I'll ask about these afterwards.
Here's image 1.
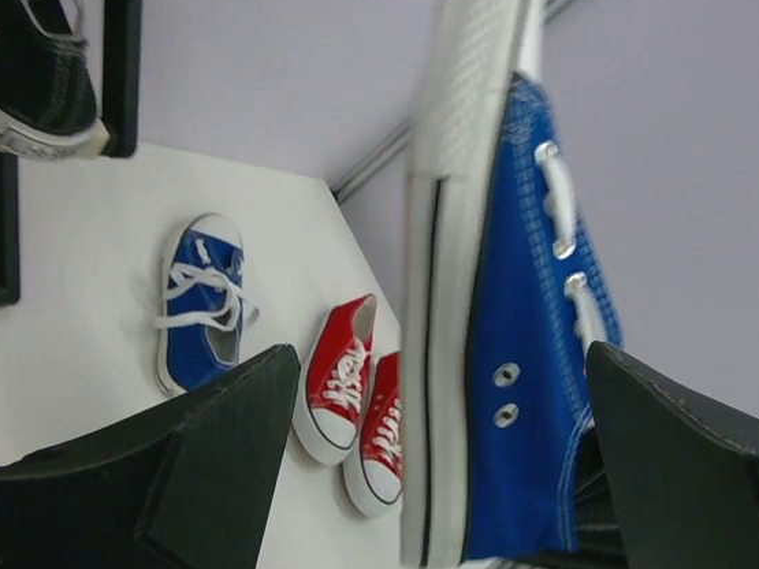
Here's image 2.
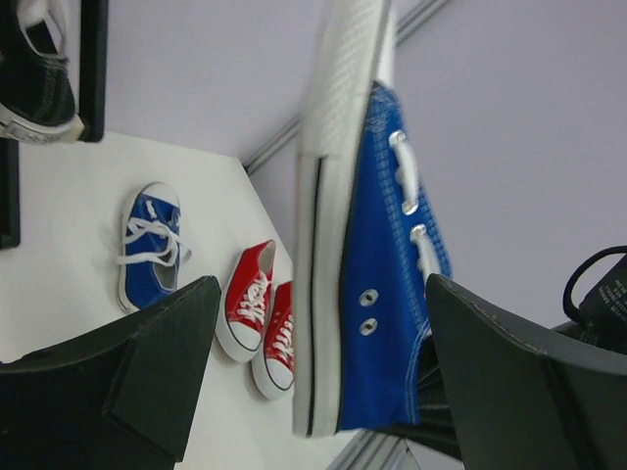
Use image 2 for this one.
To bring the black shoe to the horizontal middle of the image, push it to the right.
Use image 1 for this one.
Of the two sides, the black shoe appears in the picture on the left.
